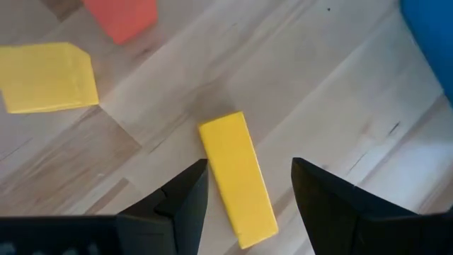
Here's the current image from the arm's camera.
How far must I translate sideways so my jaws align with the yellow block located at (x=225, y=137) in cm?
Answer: Just about 1.4 cm to the left.
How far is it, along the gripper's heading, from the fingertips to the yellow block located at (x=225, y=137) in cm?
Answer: It's 3.7 cm.
